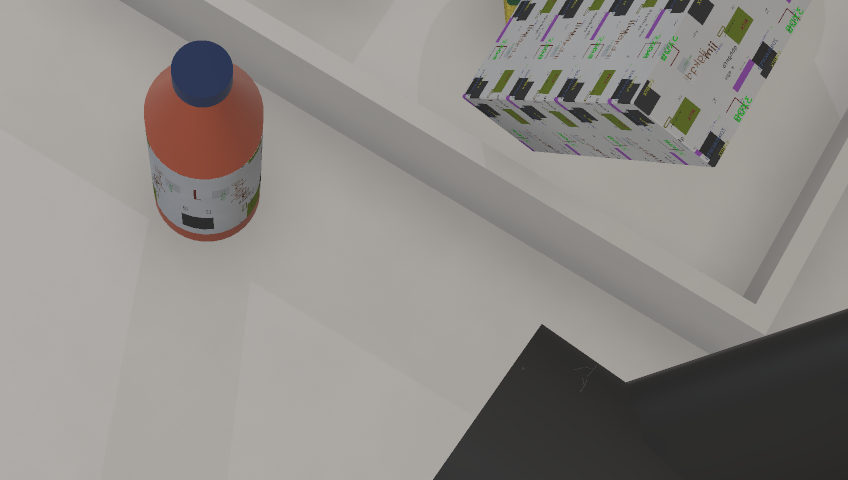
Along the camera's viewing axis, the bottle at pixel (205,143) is 890 mm out.
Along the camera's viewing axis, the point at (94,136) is 1040 mm out.
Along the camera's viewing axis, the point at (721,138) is 859 mm out.
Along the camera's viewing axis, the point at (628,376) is 1031 mm out.
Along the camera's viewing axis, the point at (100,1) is 1064 mm out.
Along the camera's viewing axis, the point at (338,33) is 1071 mm out.
